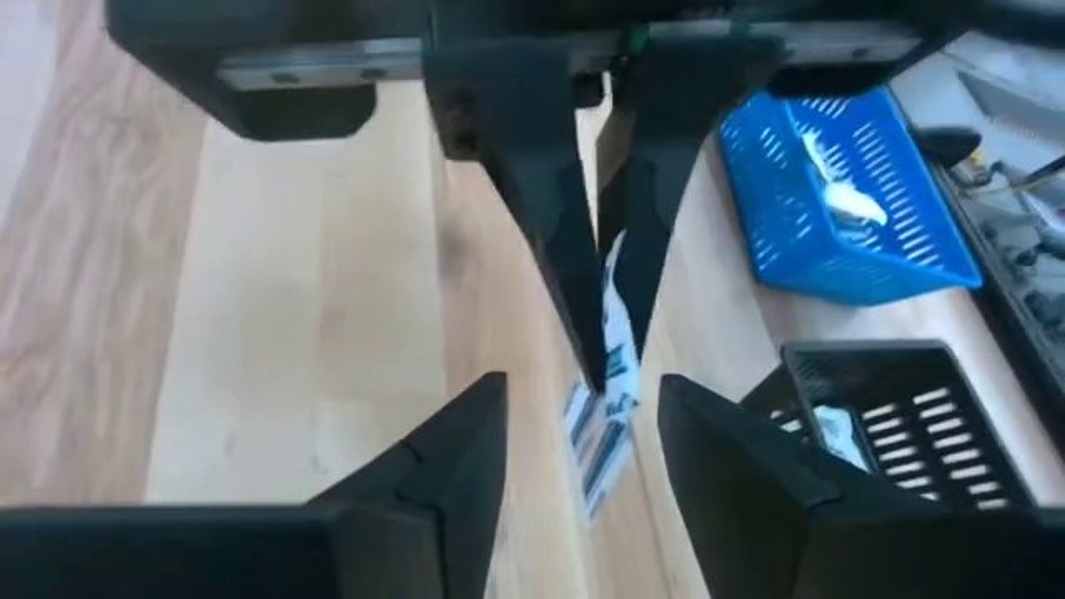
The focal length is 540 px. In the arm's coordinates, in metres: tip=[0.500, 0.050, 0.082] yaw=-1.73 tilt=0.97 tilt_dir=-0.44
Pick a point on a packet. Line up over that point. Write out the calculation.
Packet: at (611, 395)
Where the gripper would land: (461, 489)
Error right in the picture ~ 0.010 m
Error up in the picture ~ 0.004 m
Picture right, in the arm's axes = (cos(yaw), sin(yaw)) = (cos(-1.73), sin(-1.73)) = (-0.159, -0.987)
Picture up, in the arm's axes = (-sin(yaw), cos(yaw)) = (0.987, -0.159)
Move = error right * picture right + error up * picture up = 0.010 * (-0.159, -0.987) + 0.004 * (0.987, -0.159) = (0.002, -0.011) m
New position = tip + move = (0.500, 0.050) + (0.002, -0.011) = (0.502, 0.039) m
Length of the move = sqrt(0.002**2 + (-0.011)**2) = 0.011 m
Lined up to begin with (within 0.02 m)? 0.011 < 0.02, so yes
